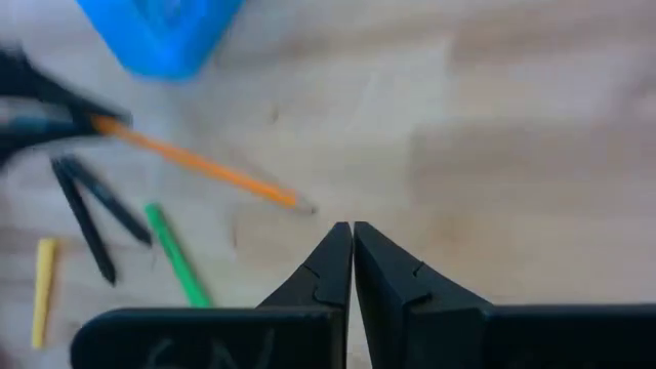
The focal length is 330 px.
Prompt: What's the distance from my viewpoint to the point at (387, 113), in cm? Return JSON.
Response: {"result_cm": 18.0}

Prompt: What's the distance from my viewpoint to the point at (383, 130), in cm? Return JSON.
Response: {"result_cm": 18.2}

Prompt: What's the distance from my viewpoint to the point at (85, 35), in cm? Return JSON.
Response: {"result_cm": 29.2}

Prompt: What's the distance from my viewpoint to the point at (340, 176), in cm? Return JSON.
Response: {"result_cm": 19.5}

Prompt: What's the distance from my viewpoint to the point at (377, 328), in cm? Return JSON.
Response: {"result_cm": 7.9}

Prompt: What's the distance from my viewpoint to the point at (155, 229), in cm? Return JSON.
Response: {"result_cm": 26.1}

